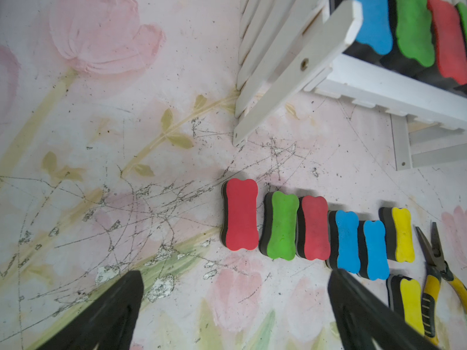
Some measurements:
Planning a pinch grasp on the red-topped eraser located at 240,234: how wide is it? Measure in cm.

4

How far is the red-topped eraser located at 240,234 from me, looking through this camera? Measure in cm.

21

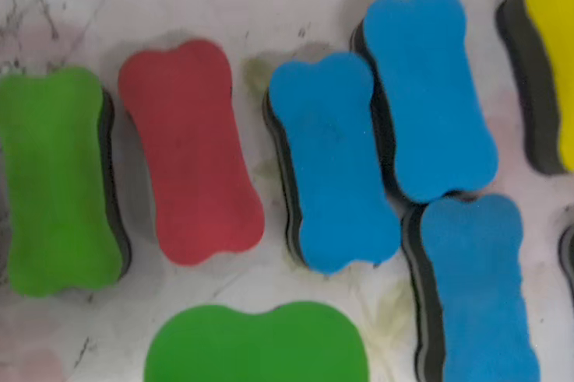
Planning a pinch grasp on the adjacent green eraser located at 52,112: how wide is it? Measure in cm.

3

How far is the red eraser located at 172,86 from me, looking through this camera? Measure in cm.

18

